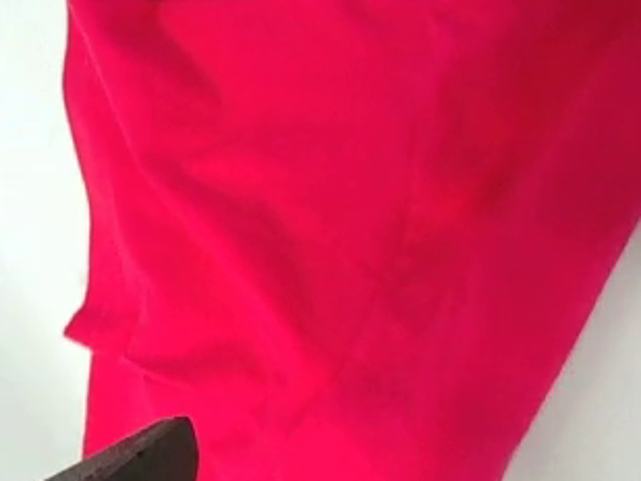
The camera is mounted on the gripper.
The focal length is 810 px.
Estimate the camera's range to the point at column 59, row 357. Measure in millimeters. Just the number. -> 392
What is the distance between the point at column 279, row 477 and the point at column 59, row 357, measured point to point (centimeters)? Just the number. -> 14.6
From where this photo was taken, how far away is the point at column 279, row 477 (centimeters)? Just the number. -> 29.6
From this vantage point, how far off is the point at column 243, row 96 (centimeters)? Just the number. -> 28.4
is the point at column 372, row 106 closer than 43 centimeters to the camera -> yes
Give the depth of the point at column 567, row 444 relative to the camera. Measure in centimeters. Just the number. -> 23.4
